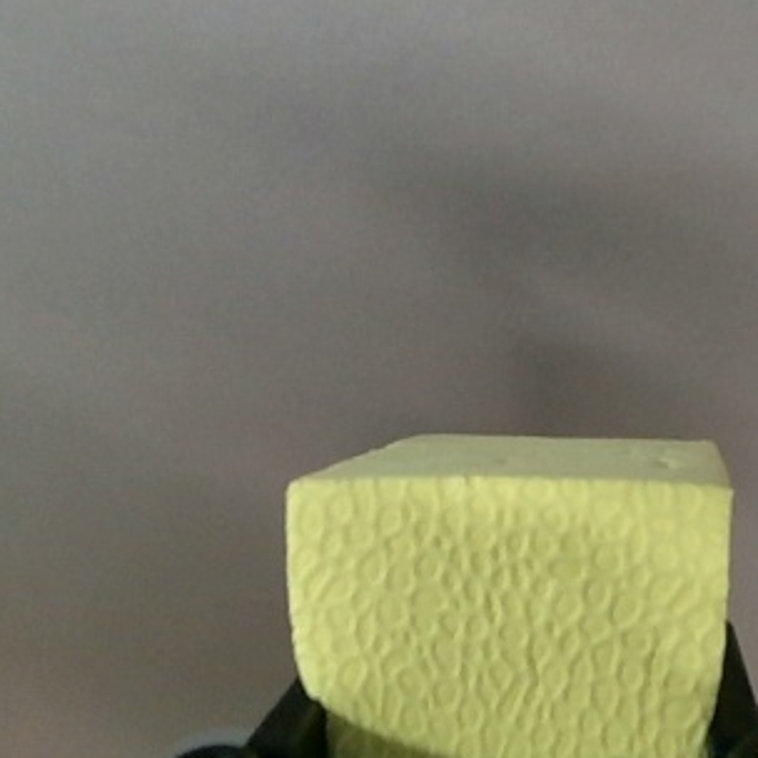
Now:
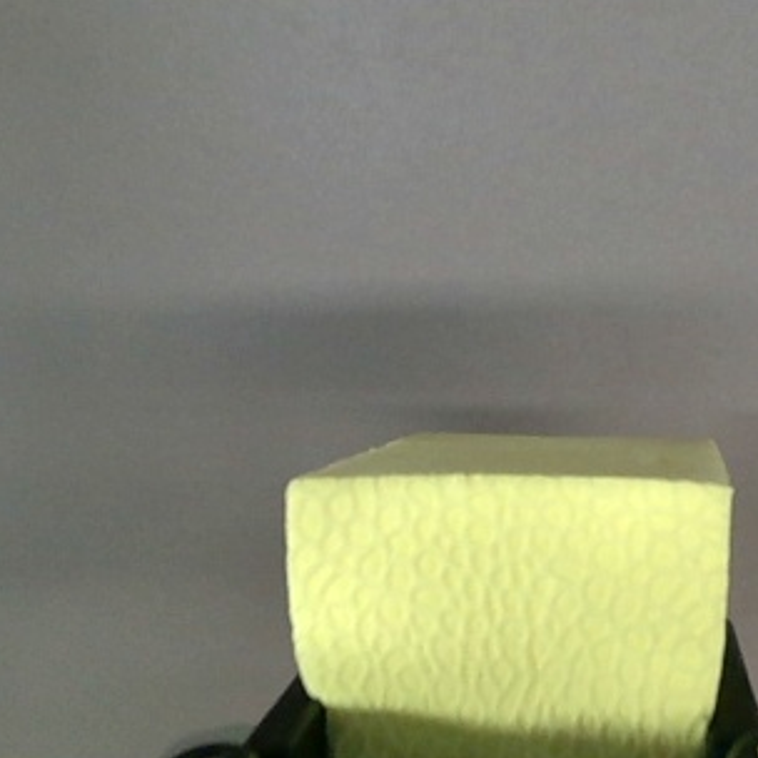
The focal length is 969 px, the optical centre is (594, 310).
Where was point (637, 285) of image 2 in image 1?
[105, 337]
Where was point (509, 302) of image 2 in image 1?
[24, 311]
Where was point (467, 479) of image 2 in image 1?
moved
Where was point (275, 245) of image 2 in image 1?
out of view
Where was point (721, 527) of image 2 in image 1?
moved
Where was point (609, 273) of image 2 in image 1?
[90, 320]
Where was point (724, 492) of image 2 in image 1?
moved
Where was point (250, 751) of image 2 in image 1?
on the gripper
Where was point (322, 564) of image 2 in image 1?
moved
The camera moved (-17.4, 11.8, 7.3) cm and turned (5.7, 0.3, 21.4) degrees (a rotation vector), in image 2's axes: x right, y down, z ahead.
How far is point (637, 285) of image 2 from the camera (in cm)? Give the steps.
Match in image 1: (105, 337)
Lens distortion: small
Corrected for the turn = (105, 337) rotated by (-5.7, -0.3, -21.4) degrees = (153, 614)
Parallax in x = 153 - 637 = -484 px
Pixels from centre = 153 - 594 = -441 px
Depth = (focal length * move right - pixels from centre * move ahead) / parallax = (969 * (-17.4) - (-441) * 7.3) / (-484) = (-16860.6 - (-3219.3)) / (-484) = -13641.3 / (-484) = 28.2 cm
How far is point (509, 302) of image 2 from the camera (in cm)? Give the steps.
Match in image 1: (24, 311)
Lens distortion: small
Corrected for the turn = (24, 311) rotated by (-5.7, -0.3, -21.4) degrees = (67, 619)
Parallax in x = 67 - 509 = -442 px
Pixels from centre = 67 - 594 = -527 px
Depth = (focal length * move right - pixels from centre * move ahead) / parallax = (969 * (-17.4) - (-527) * 7.3) / (-442) = (-16860.6 - (-3847.1)) / (-442) = -13013.5 / (-442) = 29.4 cm
